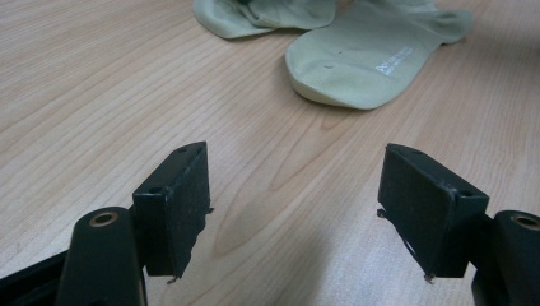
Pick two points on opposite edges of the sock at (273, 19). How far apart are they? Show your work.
True size ~ 10.7 cm
Edge pixels: (196, 19), (333, 19)
Size in pixels = 333 - 196 = 137 px
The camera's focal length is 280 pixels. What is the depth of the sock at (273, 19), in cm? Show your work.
Distance = focal length * true size / size in pixels = 280 * 10.7 / 137 = 21.9 cm
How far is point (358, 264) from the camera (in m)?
0.119
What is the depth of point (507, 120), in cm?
18.4
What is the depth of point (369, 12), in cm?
23.6
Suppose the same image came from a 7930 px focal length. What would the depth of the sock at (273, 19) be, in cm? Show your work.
Distance = focal length * true size / size in pixels = 7930 * 10.7 / 137 = 619.4 cm
